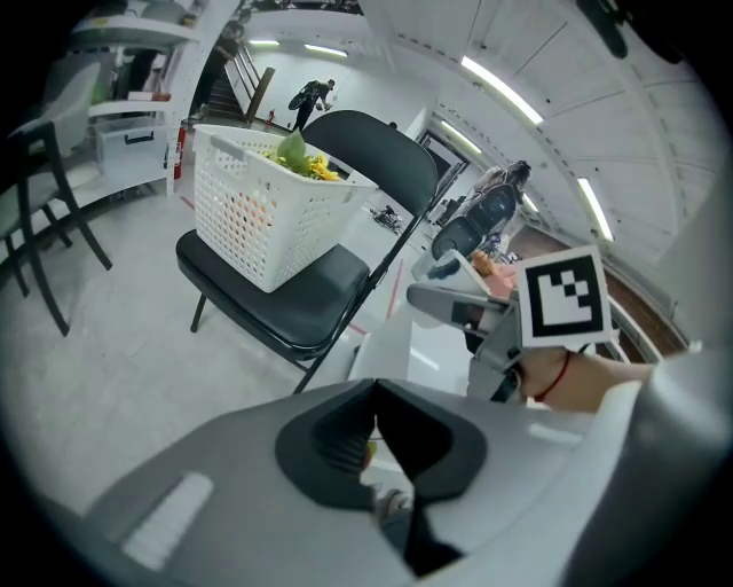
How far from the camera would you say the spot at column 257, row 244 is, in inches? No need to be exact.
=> 9 in.
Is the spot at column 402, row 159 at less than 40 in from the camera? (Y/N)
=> Y.
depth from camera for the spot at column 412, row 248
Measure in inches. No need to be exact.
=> 95 in.
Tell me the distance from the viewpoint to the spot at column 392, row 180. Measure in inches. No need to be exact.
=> 17 in.
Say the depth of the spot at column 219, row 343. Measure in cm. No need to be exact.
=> 48 cm.
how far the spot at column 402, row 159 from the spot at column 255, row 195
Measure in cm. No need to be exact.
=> 41 cm.
